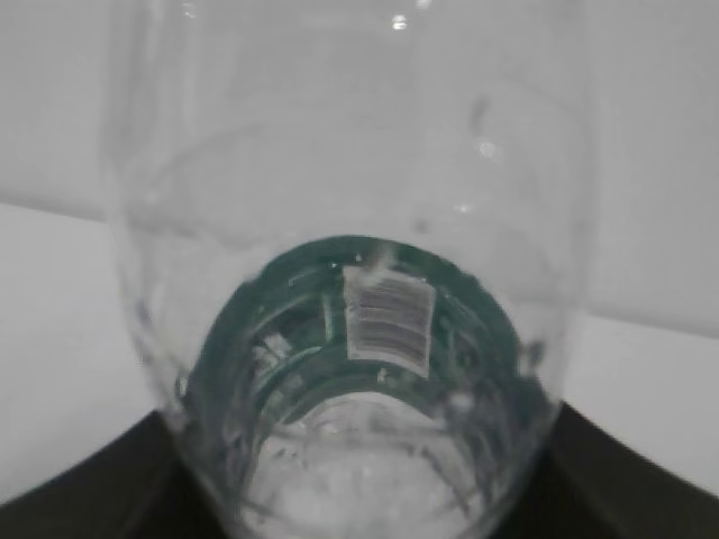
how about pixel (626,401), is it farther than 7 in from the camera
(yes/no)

Yes.

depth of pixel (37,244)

Maybe 51.4 cm.

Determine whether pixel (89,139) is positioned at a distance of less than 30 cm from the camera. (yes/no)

No.

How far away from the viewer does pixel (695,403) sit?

Roughly 38.0 cm.

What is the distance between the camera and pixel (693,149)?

Depth: 41.7 cm.

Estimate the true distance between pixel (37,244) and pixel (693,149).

About 56.2 cm, straight-line.

